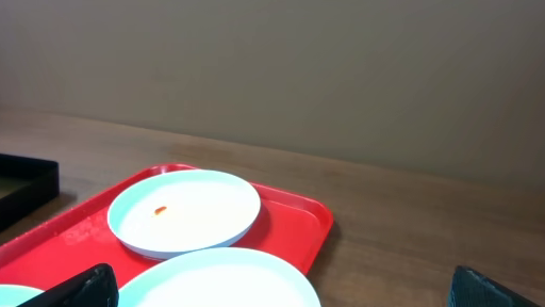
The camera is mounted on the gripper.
Query: After flipping this image so top swaps with bottom, is the plate at (187, 210) on the left or right?
Result: left
Query: Nudging the plate at (187, 210) so it sits nearer the image's vertical centre line means moving it which way, left or right?
Result: right
Query: Assuming x increases rightward, does the red tray at (71, 242) have a larger x-coordinate than the image's centre pixel?
Result: no
